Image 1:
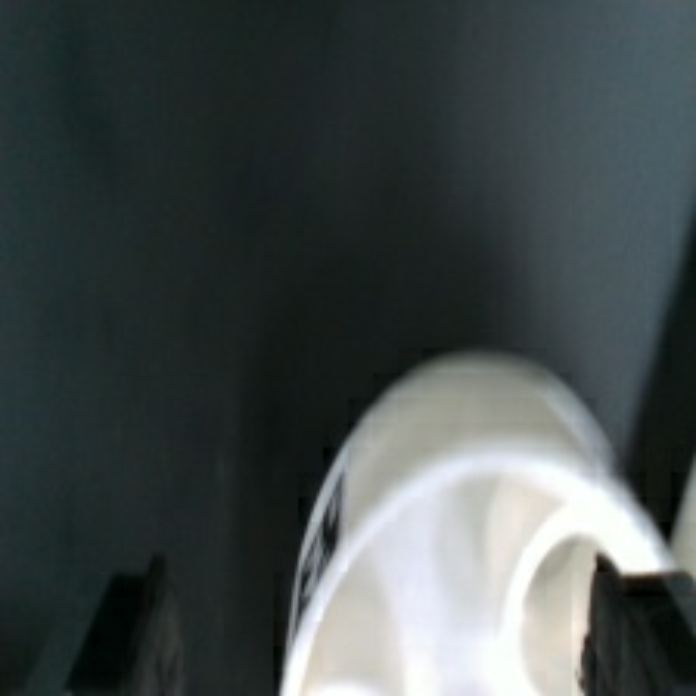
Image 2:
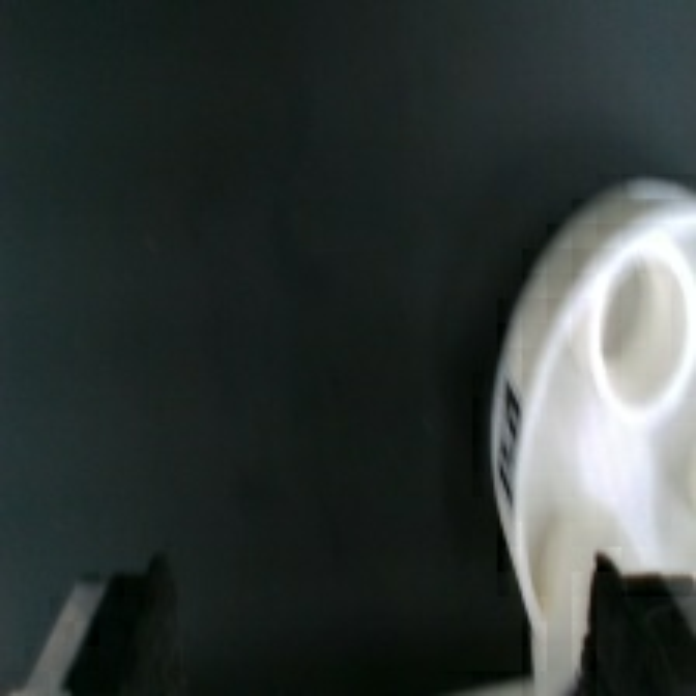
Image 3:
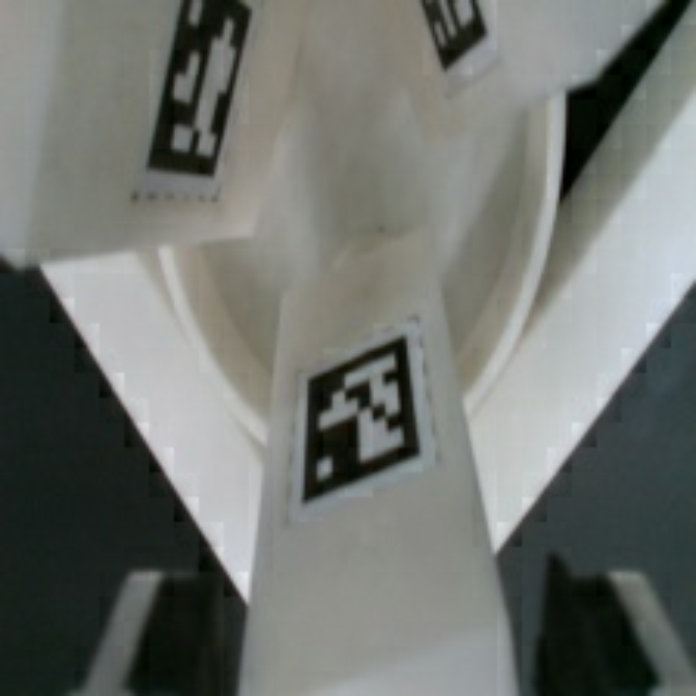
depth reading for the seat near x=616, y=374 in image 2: 17.4 centimeters
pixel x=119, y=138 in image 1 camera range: 11.8 centimeters
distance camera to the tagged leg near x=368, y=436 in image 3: 8.2 centimeters
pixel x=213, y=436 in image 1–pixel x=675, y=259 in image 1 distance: 12.2 centimeters
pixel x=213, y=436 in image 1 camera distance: 13.2 centimeters
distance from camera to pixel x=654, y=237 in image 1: 12.3 centimeters
